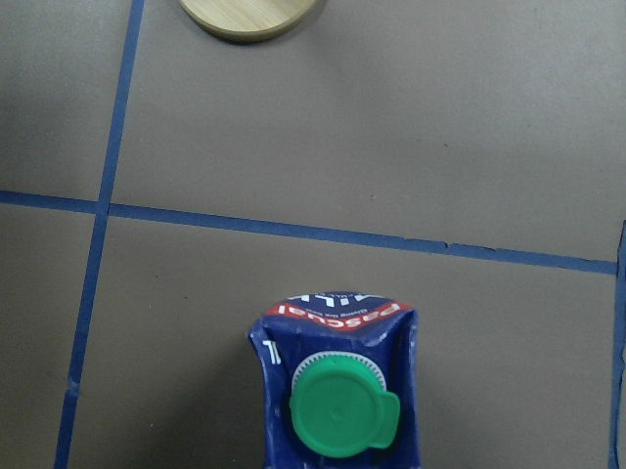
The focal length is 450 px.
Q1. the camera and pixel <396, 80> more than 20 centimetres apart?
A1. Yes

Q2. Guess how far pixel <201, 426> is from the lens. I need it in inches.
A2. Roughly 13.1 inches

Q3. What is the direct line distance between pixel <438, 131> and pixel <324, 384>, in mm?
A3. Roughly 264 millimetres

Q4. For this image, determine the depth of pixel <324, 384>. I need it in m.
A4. Roughly 0.149 metres

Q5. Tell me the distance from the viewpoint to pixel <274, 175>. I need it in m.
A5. Roughly 0.354 metres

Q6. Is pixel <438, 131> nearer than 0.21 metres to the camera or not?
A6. No

